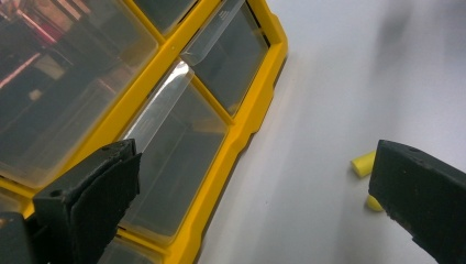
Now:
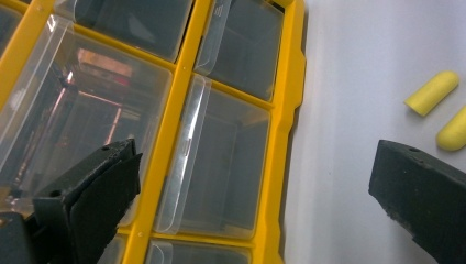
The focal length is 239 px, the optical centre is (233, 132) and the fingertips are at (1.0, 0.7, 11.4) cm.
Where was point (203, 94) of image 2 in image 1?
[182, 81]
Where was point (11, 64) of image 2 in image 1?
out of view
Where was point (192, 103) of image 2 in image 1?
[167, 85]
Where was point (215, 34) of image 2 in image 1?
[213, 33]
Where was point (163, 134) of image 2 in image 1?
[121, 106]
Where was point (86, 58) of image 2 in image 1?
out of view
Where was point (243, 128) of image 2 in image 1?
[192, 132]
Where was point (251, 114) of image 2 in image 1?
[207, 122]
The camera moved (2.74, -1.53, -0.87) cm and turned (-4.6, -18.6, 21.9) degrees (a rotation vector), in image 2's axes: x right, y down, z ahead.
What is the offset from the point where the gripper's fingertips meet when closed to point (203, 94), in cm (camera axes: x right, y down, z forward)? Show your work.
In image 1: (182, 81)
Lens distortion: small
With the camera's turn undone = (182, 81) rotated by (4.6, 18.6, -21.9) degrees = (240, 71)
Parallax in x = 240 - 203 = 37 px
Pixels from centre = 240 - 233 = 7 px
Depth = (focal length · move right - pixels from centre · move ahead) / parallax = (239 · 2.74 - 7 · (-0.87)) / 37 = (654.86 - (-6.09)) / 37 = 660.95 / 37 = 17.9 cm
Right of the camera = (x - centre x) · depth / focal length = (203 - 233) · 17.9 / 239 = -2.2 cm
Down from the camera = (y - centre y) · depth / focal length = (94 - 132) · 17.9 / 239 = -2.8 cm
From the fingertips = (right, down, depth) - fingertips = (-2.2, -2.8, 17.9) - (1.0, 0.7, 11.4) = (-3.2, -3.5, 6.5) cm
Between the fingers? no
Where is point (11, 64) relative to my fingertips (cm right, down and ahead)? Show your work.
In image 1: out of view, so can't triangulate
Depth ≈ 13.8 cm
Right of the camera = (x - centre x) · depth / focal length = (11 - 233) · 13.8 / 239 = -12.8 cm
Down from the camera = (y - centre y) · depth / focal length = (64 - 132) · 13.8 / 239 = -3.9 cm
From the fingertips = (right, down, depth) - fingertips = (-12.8, -3.9, 13.8) - (1.0, 0.7, 11.4) = (-13.8, -4.6, 2.4) cm
Between the fingers? no
